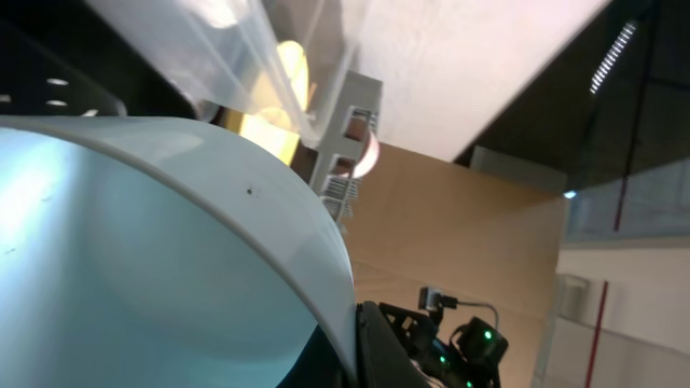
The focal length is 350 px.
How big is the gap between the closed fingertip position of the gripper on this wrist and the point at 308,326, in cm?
4.5

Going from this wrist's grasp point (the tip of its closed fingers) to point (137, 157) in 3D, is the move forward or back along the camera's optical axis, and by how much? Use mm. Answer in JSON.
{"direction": "back", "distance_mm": 34}

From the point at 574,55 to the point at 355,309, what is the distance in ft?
2.147

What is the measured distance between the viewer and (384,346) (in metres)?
0.068

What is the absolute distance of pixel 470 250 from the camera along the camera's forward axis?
112.5cm

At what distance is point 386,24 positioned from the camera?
609 mm

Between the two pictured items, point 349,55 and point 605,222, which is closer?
point 349,55

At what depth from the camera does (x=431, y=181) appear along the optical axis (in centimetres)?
116.5

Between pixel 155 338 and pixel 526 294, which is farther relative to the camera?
pixel 526 294

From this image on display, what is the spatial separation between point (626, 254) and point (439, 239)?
1.466m

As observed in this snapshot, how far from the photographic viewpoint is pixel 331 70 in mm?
252

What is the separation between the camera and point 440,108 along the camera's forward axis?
2.748 feet

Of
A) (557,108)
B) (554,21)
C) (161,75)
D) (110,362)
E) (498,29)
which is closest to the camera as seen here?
(110,362)

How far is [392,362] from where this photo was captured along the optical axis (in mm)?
64

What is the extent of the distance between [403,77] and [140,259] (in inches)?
28.13

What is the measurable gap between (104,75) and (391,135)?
97.9 cm

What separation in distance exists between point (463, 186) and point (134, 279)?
1.125 m

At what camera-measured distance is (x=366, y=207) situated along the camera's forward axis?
1159 millimetres

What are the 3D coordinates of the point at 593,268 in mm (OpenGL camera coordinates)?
(1526, -460, -2152)

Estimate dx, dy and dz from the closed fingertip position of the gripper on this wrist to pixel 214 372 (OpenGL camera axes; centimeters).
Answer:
(-5.3, -3.9, -4.6)

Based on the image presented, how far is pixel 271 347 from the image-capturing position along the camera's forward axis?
14.1 cm

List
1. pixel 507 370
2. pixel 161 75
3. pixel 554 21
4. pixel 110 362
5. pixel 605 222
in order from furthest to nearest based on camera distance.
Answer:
pixel 605 222 → pixel 507 370 → pixel 554 21 → pixel 161 75 → pixel 110 362

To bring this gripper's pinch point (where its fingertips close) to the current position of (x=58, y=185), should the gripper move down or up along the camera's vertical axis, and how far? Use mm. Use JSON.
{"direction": "up", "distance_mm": 36}

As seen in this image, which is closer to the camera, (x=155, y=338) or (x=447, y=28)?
(x=155, y=338)

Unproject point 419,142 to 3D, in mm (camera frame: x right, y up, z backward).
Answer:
(225, 162, -1090)

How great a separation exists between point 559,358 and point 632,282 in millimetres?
730

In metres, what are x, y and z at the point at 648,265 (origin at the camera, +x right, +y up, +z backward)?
(1.561, -0.368, -1.797)
